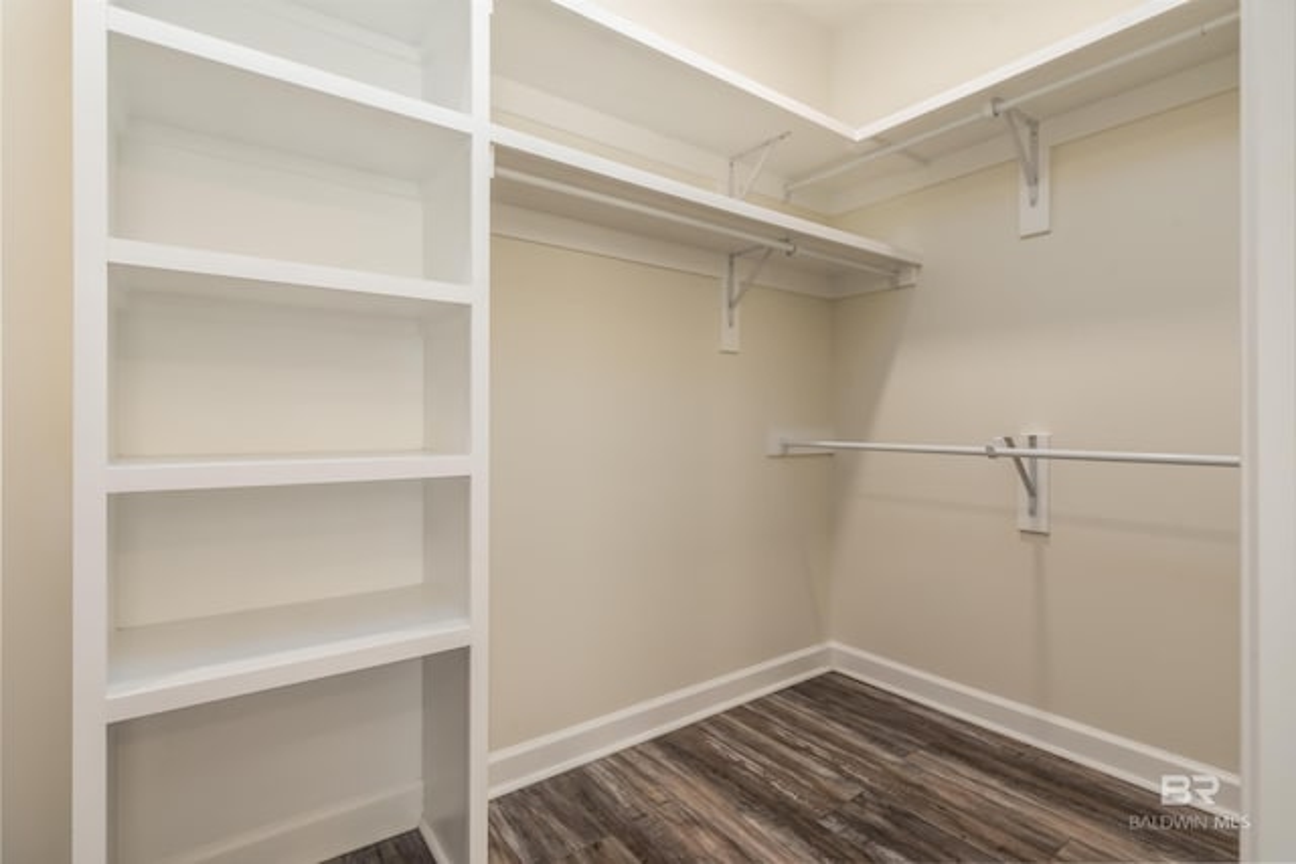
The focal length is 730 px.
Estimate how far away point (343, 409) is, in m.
1.684
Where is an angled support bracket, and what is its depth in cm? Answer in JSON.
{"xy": [1027, 168], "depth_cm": 213.1}
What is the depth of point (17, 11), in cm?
137.8
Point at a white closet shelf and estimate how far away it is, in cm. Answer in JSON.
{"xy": [679, 209], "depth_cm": 204.4}
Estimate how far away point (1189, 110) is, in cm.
188.3
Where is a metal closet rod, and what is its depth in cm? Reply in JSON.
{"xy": [1025, 452], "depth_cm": 192.1}
